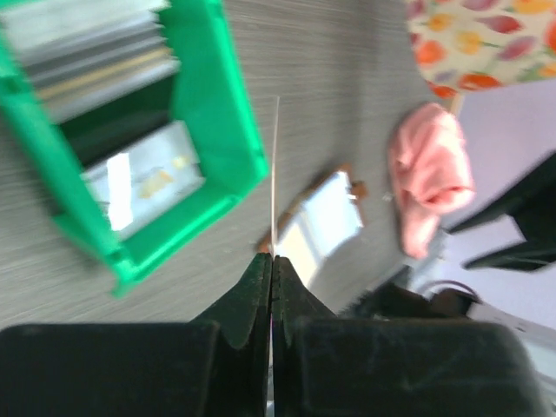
- Say the depth of pixel [550, 237].
A) 16.8 centimeters
B) 33.4 centimeters
C) 66.4 centimeters
D) 8.4 centimeters
- B
- Distance of pixel [550, 61] from the lens?
A) 22.5 centimeters
B) 35.2 centimeters
C) 55.1 centimeters
- B
- pixel [439, 33] or pixel [7, 155] nearer to camera
A) pixel [439, 33]
B) pixel [7, 155]
- B
- distance camera pixel [544, 359]
A) 15.7 centimeters
B) 49.9 centimeters
C) 28.0 centimeters
- B
- If I'm looking through this camera, how far away is pixel [330, 132]?
A) 24.2 centimeters
B) 7.0 centimeters
C) 13.0 centimeters
D) 44.8 centimeters
- D
- Depth of pixel [194, 140] from the viewer?
A) 27.4 centimeters
B) 96.9 centimeters
C) 51.5 centimeters
- A
- I'd like to know the distance between pixel [550, 61] and pixel [439, 33].
A) 6.1 centimeters
B) 3.5 centimeters
C) 2.0 centimeters
D) 10.6 centimeters
- D
